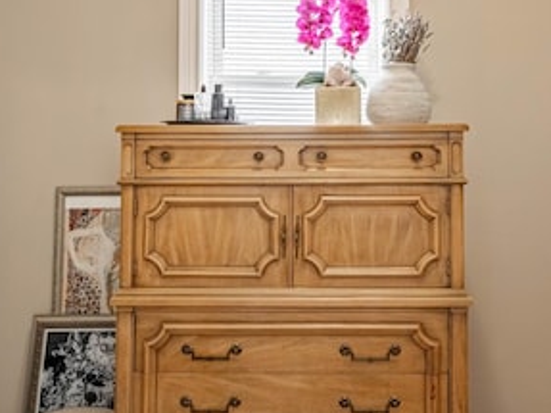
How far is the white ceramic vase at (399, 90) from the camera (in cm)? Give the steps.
Endpoints: (367, 101), (432, 101)
Actual size ≈ 23.0 cm
Apparent size = 432 − 367 = 65 px
Focal length ≈ 590 px
Depth = focal length × actual size / apparent size = 590 × 23.0 / 65 = 208.8 cm
